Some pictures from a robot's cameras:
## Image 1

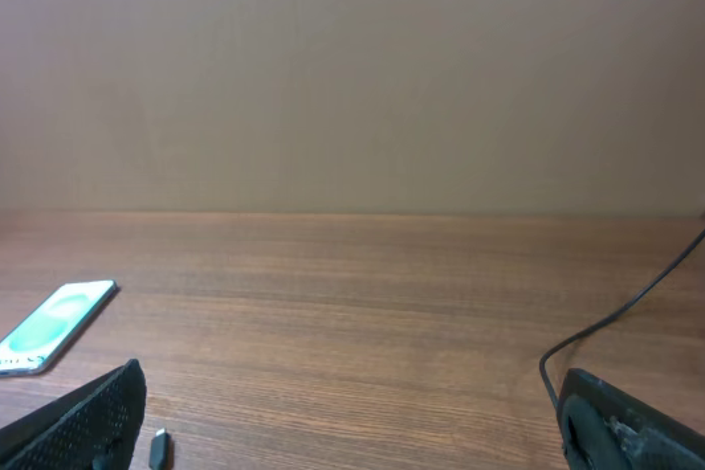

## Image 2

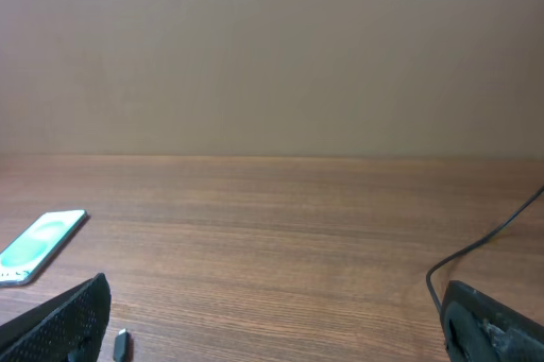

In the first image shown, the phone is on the left.
